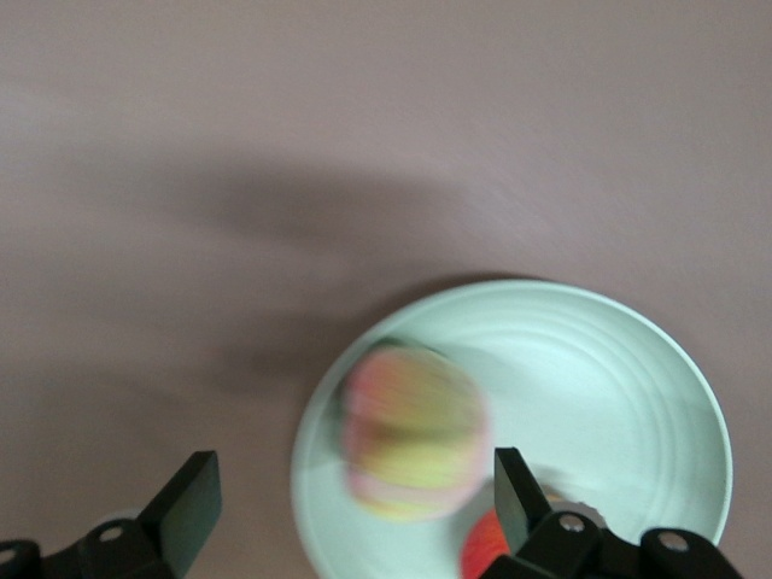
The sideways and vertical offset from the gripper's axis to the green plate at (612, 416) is 13.8 centimetres right and 2.3 centimetres down.
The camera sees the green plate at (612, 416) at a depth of 26.3 centimetres.
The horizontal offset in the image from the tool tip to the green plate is 13.8 centimetres right.
